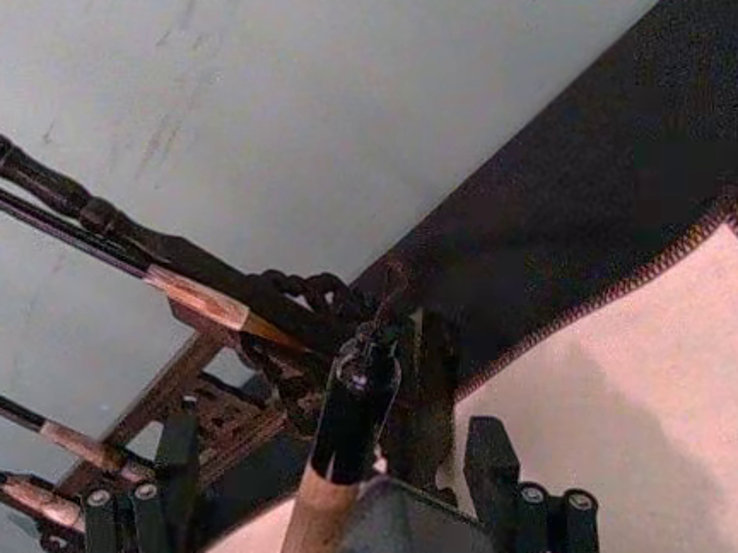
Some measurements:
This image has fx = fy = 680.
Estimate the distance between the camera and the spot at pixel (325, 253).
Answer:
about 452 millimetres
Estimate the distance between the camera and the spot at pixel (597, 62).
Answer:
about 330 millimetres
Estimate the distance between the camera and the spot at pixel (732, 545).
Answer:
about 171 millimetres
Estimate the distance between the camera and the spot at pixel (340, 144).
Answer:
about 389 millimetres
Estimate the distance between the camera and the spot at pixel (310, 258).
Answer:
about 457 millimetres
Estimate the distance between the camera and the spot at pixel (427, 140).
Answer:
about 382 millimetres
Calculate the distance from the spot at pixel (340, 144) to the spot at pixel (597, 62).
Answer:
about 143 millimetres
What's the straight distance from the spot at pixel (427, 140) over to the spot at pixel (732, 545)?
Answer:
about 259 millimetres
